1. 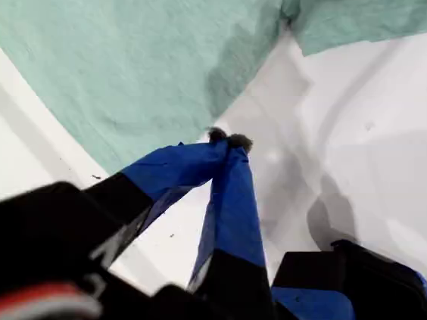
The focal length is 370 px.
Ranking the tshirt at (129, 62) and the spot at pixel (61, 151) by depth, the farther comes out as the spot at pixel (61, 151).
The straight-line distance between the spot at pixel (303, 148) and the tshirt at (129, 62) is 16.1 centimeters.
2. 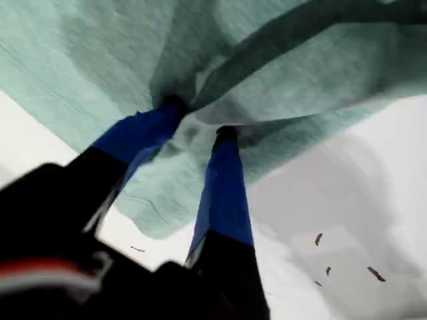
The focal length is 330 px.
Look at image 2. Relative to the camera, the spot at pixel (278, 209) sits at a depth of 17.7 centimeters.
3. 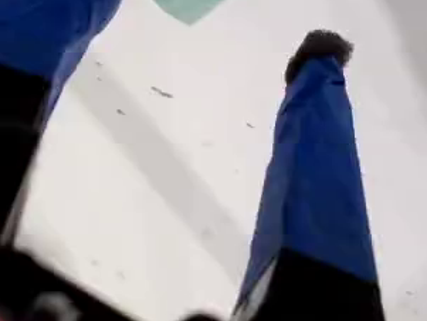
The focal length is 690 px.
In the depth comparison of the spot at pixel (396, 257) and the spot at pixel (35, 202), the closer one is the spot at pixel (396, 257).
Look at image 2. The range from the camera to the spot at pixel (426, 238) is 15.9 centimeters.
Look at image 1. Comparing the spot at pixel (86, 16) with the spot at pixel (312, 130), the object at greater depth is the spot at pixel (86, 16).
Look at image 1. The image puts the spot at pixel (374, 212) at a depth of 26.9 centimeters.
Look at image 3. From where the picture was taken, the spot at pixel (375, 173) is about 29.6 centimeters away.
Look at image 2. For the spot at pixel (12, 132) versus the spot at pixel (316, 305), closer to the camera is the spot at pixel (12, 132).
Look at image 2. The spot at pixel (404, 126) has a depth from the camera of 12.6 centimeters.
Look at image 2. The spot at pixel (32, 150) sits 20.6 centimeters from the camera.
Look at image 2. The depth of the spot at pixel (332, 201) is 16.3 centimeters.
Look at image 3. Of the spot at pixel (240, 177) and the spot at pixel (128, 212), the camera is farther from the spot at pixel (128, 212).
